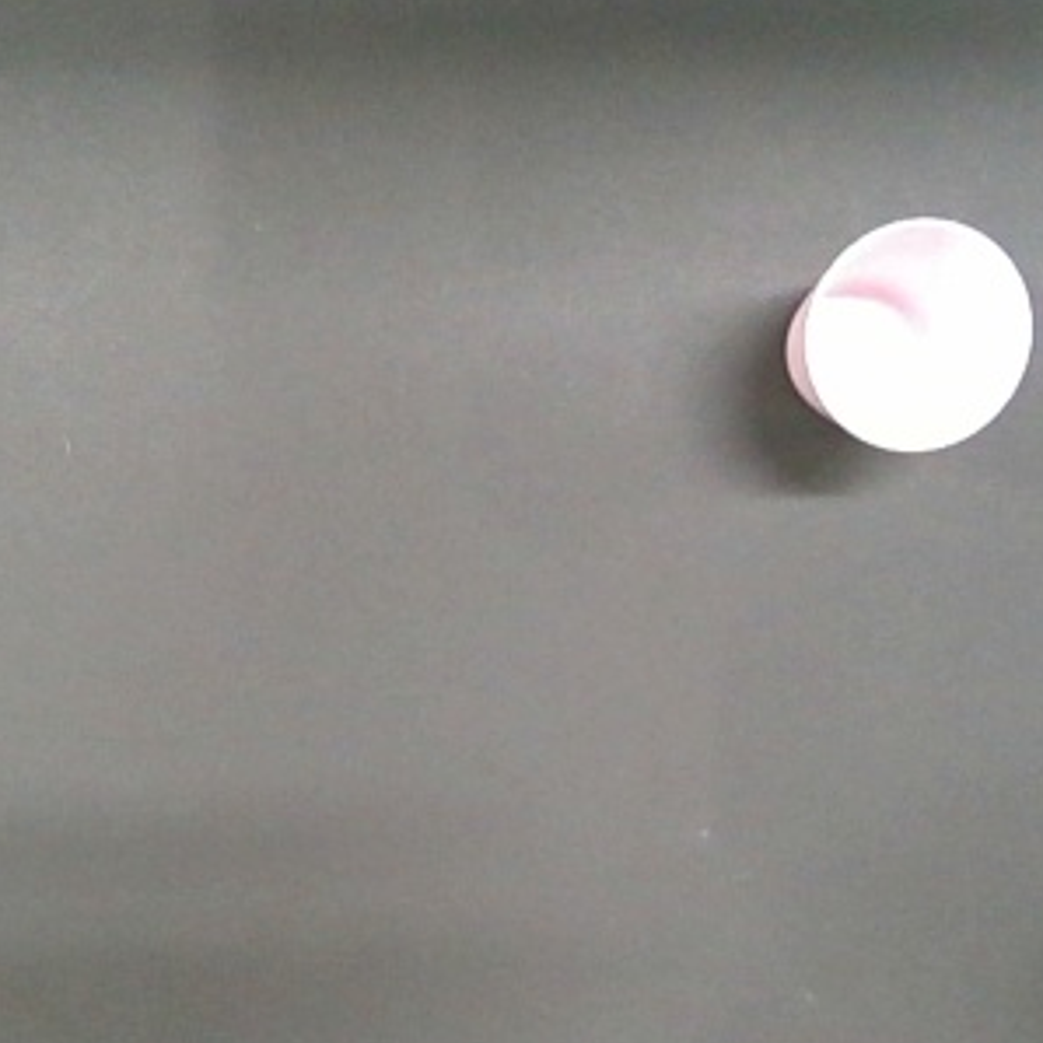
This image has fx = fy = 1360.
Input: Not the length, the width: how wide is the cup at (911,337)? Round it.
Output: 8 cm
